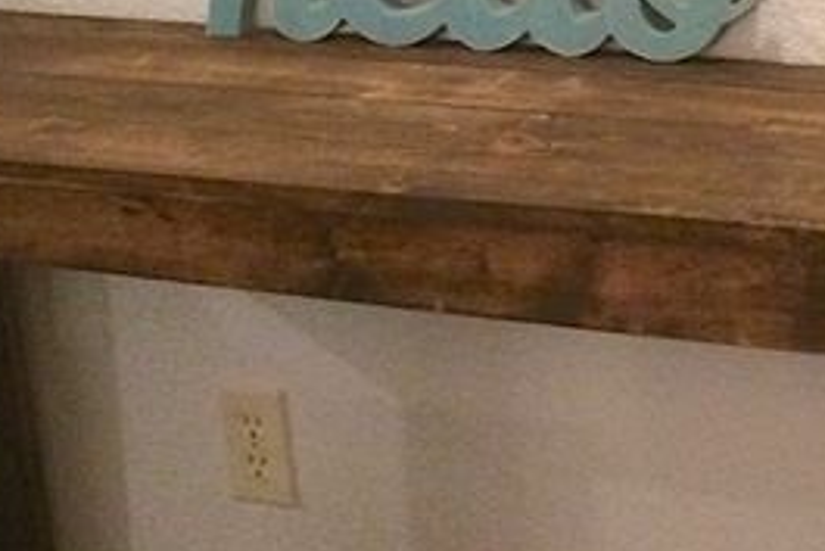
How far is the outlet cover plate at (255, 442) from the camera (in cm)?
247.9
